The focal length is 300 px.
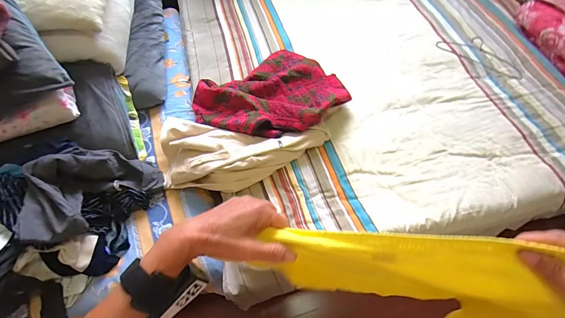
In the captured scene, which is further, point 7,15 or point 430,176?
point 430,176

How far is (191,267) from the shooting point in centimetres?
33.5

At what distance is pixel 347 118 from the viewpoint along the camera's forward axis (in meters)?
1.134

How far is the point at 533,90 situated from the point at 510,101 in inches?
4.38

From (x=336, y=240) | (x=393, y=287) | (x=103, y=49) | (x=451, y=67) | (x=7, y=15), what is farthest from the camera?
(x=451, y=67)

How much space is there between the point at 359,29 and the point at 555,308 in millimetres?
1356

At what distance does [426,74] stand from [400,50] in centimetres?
15.7

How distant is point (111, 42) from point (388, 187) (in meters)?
1.050

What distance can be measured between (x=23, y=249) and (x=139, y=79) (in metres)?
0.654

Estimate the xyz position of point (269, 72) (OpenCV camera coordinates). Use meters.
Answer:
(-0.049, -0.335, 1.155)

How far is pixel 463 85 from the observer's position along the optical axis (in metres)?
1.175

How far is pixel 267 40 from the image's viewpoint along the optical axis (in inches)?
52.06

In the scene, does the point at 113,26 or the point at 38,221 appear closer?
the point at 38,221

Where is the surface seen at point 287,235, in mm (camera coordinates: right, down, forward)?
(6, 89, 343)

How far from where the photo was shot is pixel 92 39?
919 millimetres

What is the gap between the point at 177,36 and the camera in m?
1.365

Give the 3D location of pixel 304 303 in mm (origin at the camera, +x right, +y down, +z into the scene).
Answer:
(93, 628, 1291)

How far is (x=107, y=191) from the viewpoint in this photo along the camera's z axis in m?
0.962

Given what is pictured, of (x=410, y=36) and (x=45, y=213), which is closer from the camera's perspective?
(x=45, y=213)

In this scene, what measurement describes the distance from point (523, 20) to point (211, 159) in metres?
1.382

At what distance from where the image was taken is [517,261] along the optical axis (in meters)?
0.278

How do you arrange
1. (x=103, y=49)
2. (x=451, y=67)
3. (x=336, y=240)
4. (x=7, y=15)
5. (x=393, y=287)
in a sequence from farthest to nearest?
(x=451, y=67)
(x=103, y=49)
(x=7, y=15)
(x=393, y=287)
(x=336, y=240)

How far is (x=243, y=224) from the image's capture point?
1.057ft
